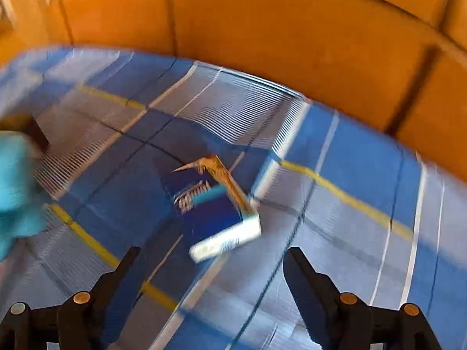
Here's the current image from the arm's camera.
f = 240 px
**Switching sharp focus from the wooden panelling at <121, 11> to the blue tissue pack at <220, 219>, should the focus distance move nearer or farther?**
nearer

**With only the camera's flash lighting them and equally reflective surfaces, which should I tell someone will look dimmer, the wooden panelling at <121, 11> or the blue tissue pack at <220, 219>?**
the wooden panelling

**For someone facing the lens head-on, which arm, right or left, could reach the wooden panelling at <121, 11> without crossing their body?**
right

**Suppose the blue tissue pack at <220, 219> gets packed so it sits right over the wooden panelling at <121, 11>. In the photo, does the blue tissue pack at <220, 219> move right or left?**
left

